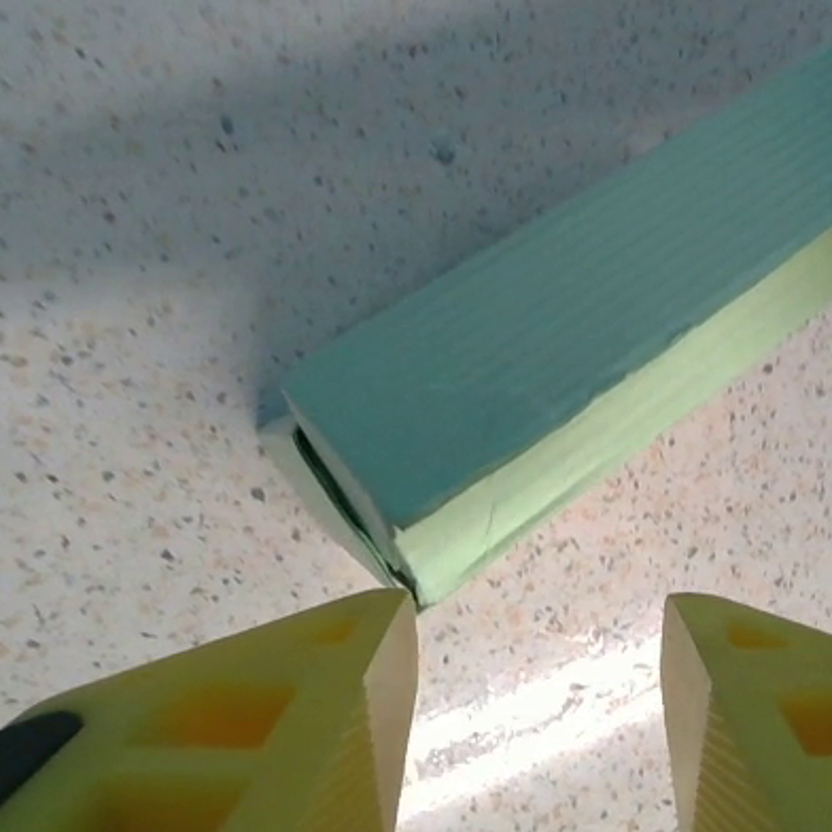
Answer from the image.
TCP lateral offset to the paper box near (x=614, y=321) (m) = right: 0.012
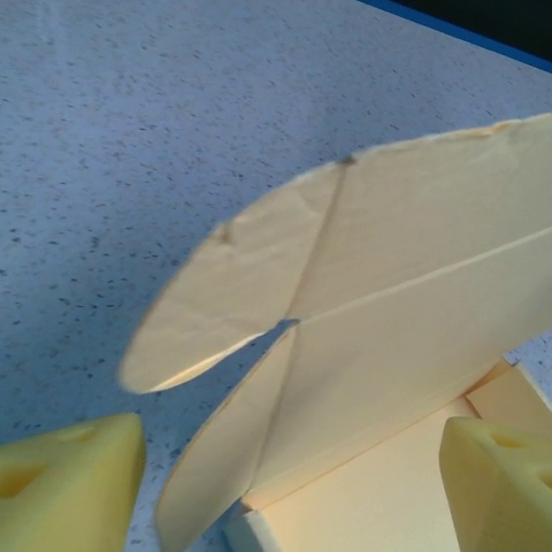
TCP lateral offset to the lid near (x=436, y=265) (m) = right: 0.030
